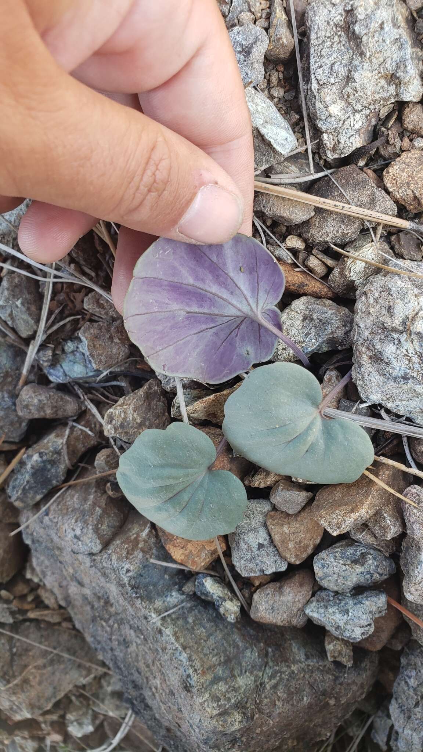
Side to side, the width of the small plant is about 8 cm.
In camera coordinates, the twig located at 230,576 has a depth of 20 cm.
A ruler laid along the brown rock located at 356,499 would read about 3 cm.
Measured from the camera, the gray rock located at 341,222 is 19 cm away.
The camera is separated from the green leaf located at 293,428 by 17 cm.
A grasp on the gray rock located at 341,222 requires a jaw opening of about 3 cm.
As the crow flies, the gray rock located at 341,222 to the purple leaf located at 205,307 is 5 cm.
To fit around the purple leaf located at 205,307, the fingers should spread 4 cm.
